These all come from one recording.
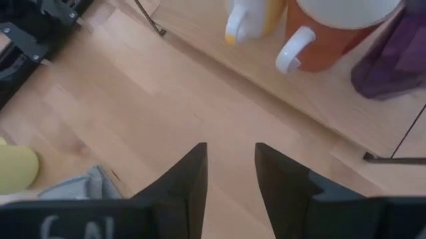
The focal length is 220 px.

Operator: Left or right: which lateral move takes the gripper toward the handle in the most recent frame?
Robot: Right.
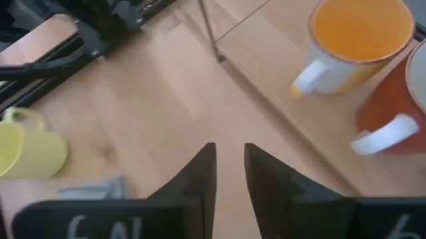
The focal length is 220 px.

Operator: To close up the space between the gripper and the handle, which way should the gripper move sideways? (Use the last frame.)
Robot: Right.
